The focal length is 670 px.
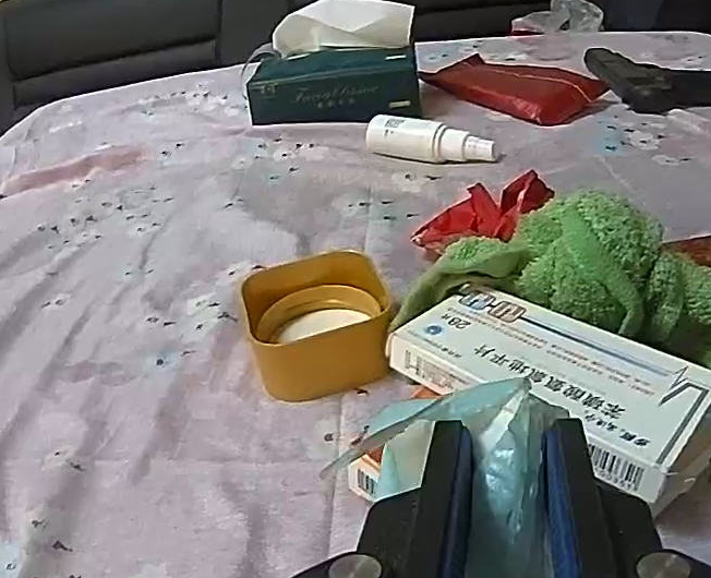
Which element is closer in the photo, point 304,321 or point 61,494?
point 61,494

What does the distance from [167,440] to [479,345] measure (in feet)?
0.452

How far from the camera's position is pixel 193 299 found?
36.3 cm

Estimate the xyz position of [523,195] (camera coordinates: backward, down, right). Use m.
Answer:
(-0.312, -0.045, 0.080)

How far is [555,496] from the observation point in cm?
9.8

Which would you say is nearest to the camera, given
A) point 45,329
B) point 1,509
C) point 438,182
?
point 1,509

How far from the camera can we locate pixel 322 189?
0.450m

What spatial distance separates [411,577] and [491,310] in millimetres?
177

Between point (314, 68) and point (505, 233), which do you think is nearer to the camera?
point (505, 233)

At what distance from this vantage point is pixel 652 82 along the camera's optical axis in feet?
1.703

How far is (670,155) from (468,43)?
37.6cm

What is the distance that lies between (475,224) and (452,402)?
0.221 metres

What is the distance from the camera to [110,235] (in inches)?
17.61

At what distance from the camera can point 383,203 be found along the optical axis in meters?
0.427

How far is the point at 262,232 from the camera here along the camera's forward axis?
0.413 m

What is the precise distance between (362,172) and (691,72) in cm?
31.5

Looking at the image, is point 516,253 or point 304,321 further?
point 304,321

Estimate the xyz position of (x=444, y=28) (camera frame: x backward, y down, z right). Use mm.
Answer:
(-1489, -612, 192)

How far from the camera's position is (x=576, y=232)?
24.6cm

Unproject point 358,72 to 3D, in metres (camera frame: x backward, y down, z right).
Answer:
(-0.531, -0.176, -0.002)

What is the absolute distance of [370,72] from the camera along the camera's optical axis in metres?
0.531

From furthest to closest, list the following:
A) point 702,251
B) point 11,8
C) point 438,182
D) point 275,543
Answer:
1. point 11,8
2. point 438,182
3. point 702,251
4. point 275,543

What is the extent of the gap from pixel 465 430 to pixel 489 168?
0.354 meters
